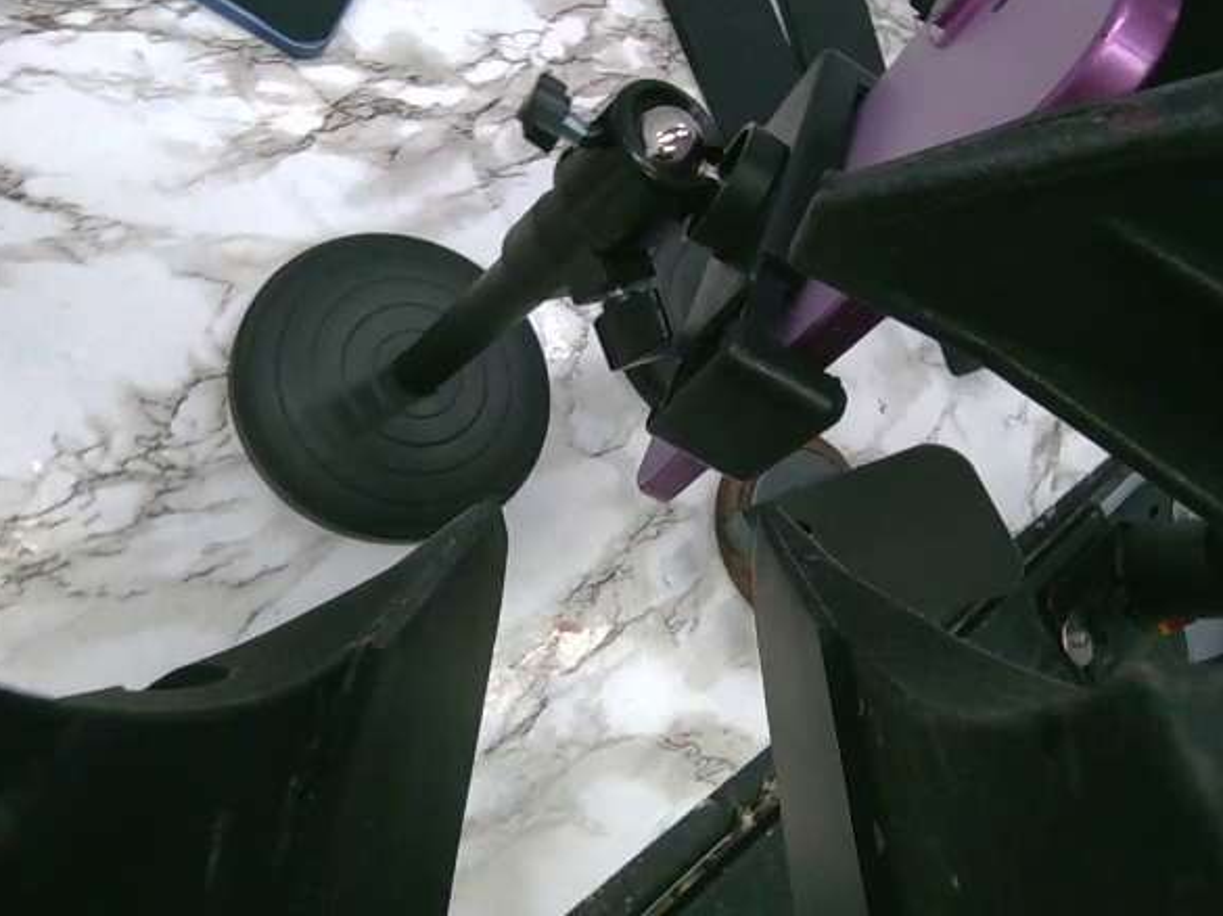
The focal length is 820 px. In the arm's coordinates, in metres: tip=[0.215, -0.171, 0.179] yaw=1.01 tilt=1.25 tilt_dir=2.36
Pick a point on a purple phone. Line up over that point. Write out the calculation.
Purple phone: pixel (1067, 7)
Going straight down, the gripper lands at: (382, 601)
Error right in the image ≈ 0.007 m
Error up in the image ≈ 0.048 m
Image right, in the arm's axes = (cos(yaw), sin(yaw)) = (cos(1.01), sin(1.01)) = (0.532, 0.847)
Image up, in the arm's axes = (-sin(yaw), cos(yaw)) = (-0.847, 0.532)
Move = error right × image right + error up × image up = 0.007 × (0.532, 0.847) + 0.048 × (-0.847, 0.532) = (-0.037, 0.031) m
New position = tip + move = (0.215, -0.171) + (-0.037, 0.031) = (0.178, -0.140) m
Distance to move = √((-0.037)² + 0.031²) = 0.048 m
Lined up already (within 0.02 m)? 0.048 ≥ 0.02, so no
